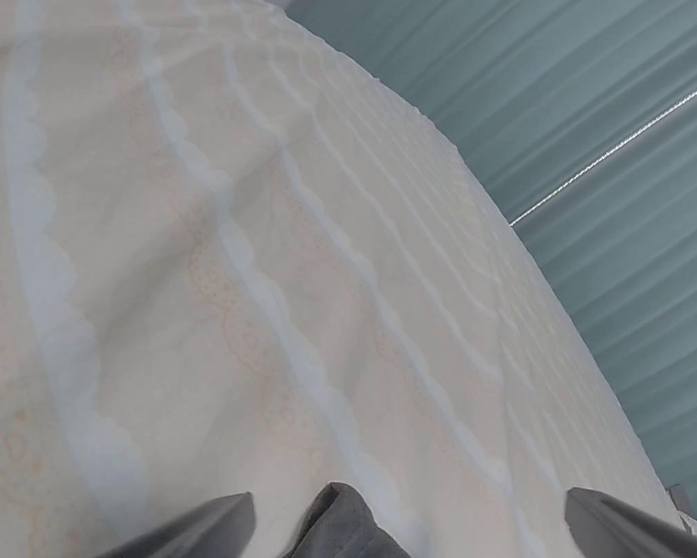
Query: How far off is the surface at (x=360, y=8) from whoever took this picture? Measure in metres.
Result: 1.462 metres.
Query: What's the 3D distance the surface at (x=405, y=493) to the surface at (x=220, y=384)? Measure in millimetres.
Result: 83 millimetres.
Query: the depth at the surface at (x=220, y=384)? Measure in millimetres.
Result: 106 millimetres.
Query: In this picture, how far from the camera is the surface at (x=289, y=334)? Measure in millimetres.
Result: 139 millimetres.
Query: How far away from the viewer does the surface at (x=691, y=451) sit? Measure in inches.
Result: 35.9 inches.
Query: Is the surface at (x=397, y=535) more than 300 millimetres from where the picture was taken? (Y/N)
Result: N.
